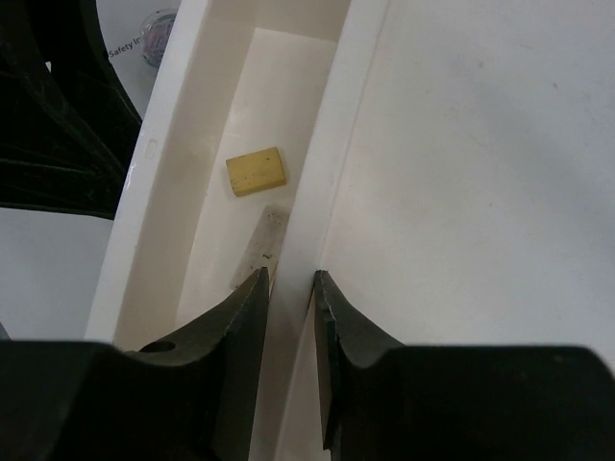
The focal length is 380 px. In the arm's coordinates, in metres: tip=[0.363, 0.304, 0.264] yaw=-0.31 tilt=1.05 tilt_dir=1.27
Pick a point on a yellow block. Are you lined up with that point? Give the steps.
Yellow block: pixel (257, 172)
Spot straight below the gripper: (291, 278)
Gap right in the image ≈ -0.026 m
Gap up in the image ≈ 0.067 m
Image right, in the arm's axes = (cos(yaw), sin(yaw)) = (cos(-0.31), sin(-0.31)) = (0.952, -0.305)
Image up, in the arm's axes = (-sin(yaw), cos(yaw)) = (0.305, 0.952)
Move = gap right * image right + gap up * image up = -0.026 * (0.952, -0.305) + 0.067 * (0.305, 0.952) = (-0.004, 0.072) m
Goal = tip + move = (0.363, 0.304) + (-0.004, 0.072) = (0.359, 0.376) m
Length of the move = sqrt((-0.004)^2 + 0.072^2) = 0.072 m
Lined up (within 0.02 m)? 0.072 >= 0.02, so no
